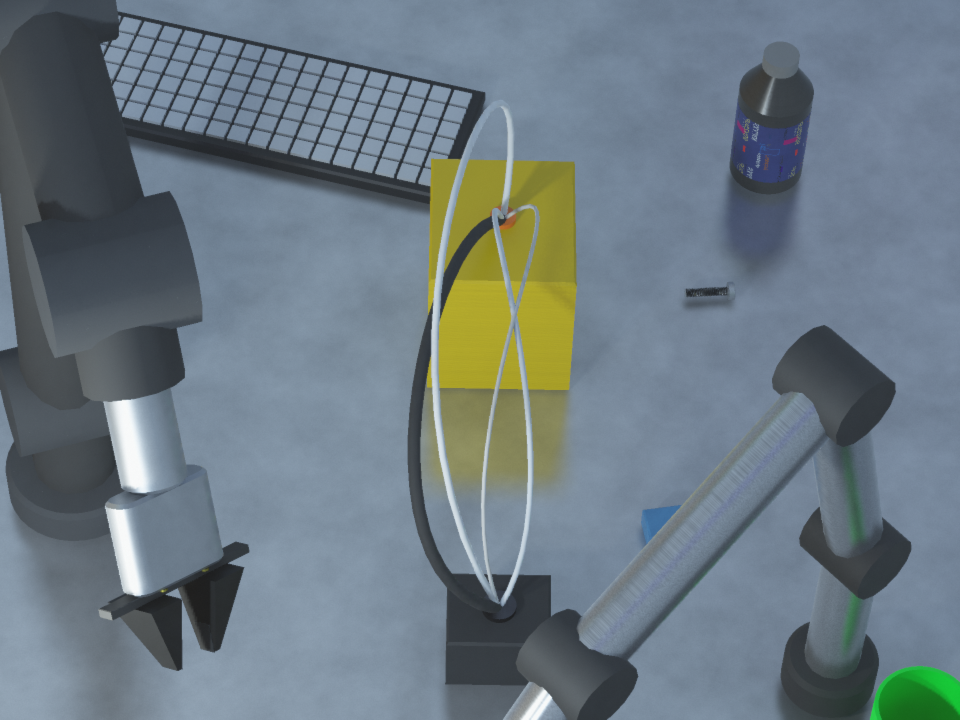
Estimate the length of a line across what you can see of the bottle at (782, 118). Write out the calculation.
Physical size ≈ 6.0 cm
Edges: (736, 112), (808, 122)
Size in the image = √((808 − 736)² + (122 − 112)²) = 73 px
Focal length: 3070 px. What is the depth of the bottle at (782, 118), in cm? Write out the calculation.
Depth = focal length × physical size ÷ size in the image = 3070 × 6.0 ÷ 73 = 252.3 cm
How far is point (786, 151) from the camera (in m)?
2.58
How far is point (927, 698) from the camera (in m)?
2.24
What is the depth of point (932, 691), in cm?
223.1
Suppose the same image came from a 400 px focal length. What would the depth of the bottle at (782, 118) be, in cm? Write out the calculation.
Depth = focal length × physical size ÷ size in the image = 400 × 6.0 ÷ 73 = 32.9 cm
